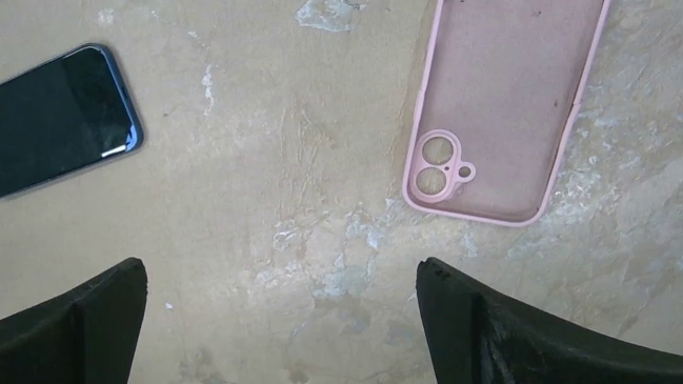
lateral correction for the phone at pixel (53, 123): left: 0.155 m
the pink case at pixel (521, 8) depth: 0.221 m
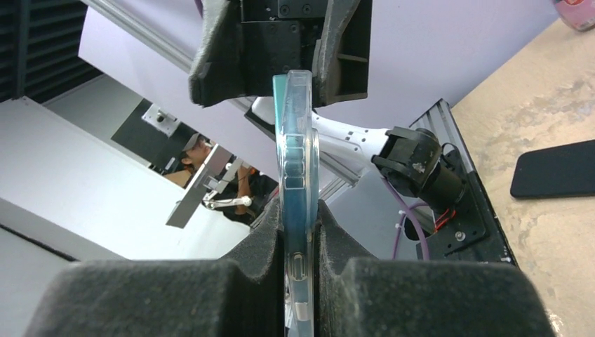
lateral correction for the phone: right: 0.304 m
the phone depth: 0.362 m
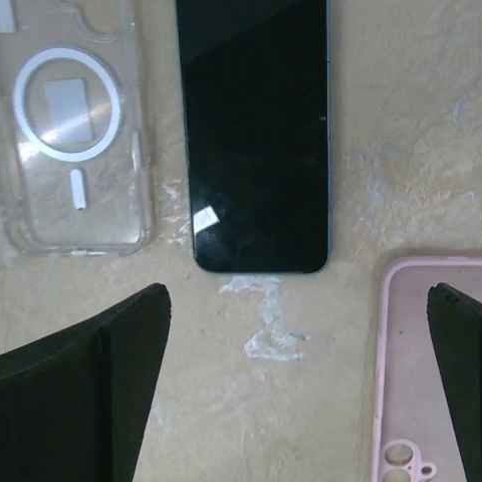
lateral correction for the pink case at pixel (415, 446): right: 0.065 m
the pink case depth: 0.247 m
